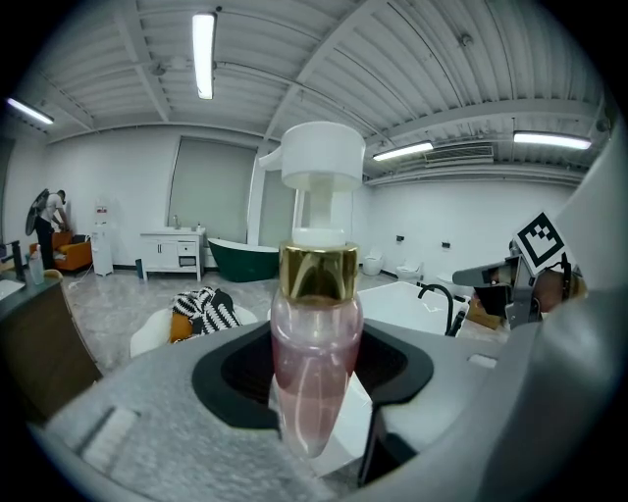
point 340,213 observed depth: 3.92m
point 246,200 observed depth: 2.78m
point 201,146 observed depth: 2.09m
